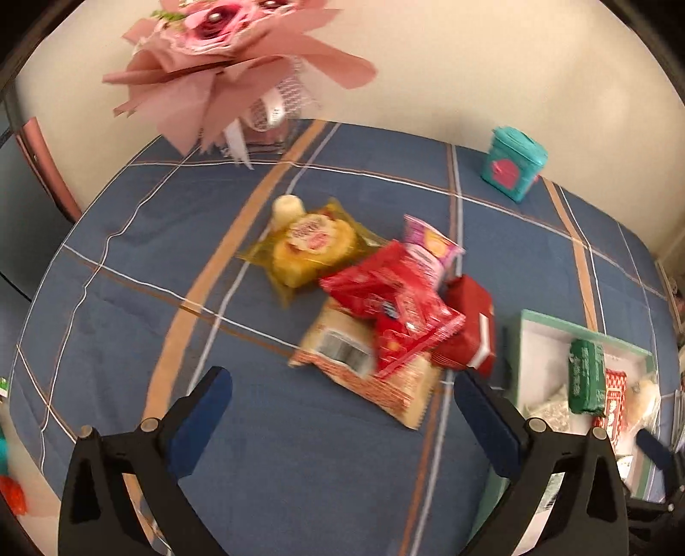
What's the distance from my viewpoint to the spot at pixel [137, 151]? I need it in inches. No need to be exact. Number only.
Answer: 16
need distance the spot at pixel [368, 251] to the spot at pixel [230, 241]
I need it in inches. No need to be exact. Number only.
Answer: 6
What is the distance between the camera and the spot at pixel [177, 257]? I need it in inches. No need to be exact. Number only.
Answer: 10
